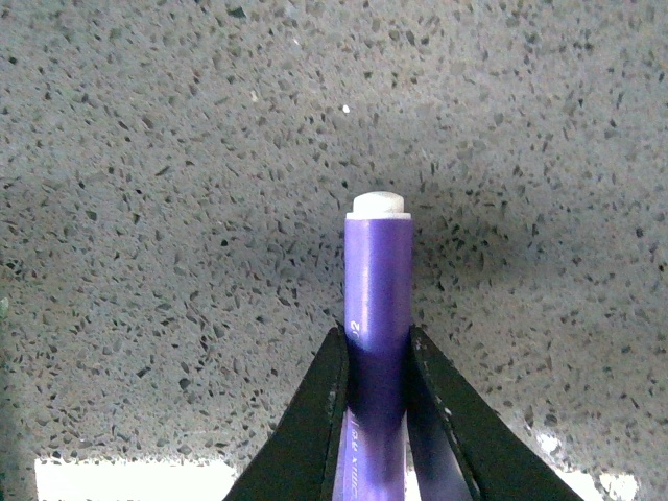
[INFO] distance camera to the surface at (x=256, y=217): 4.1in.
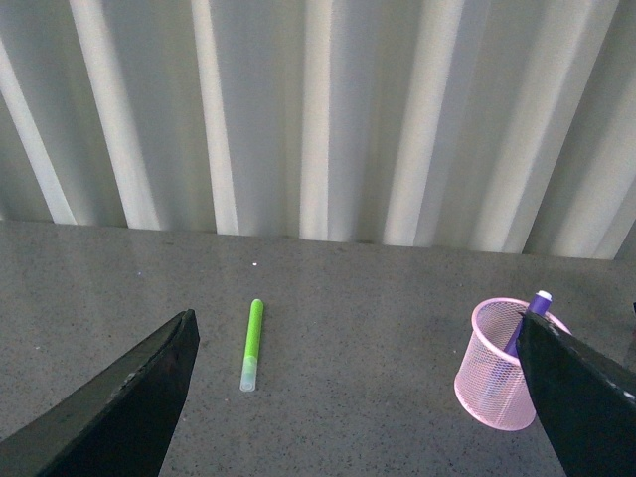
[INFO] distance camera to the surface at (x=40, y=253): 24.1in.
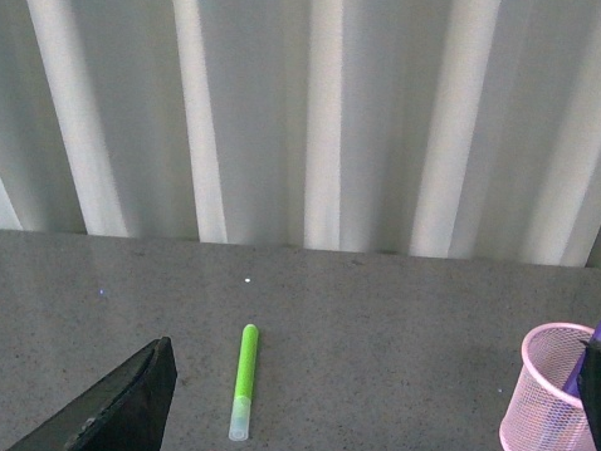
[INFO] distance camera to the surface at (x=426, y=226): 25.9in.
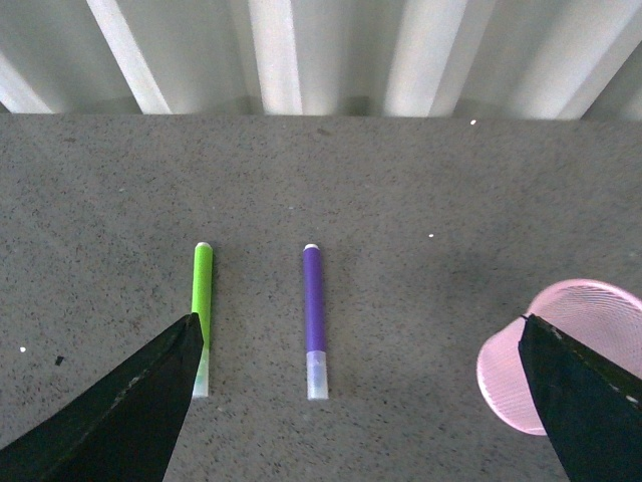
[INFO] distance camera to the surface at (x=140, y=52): 14.9in.
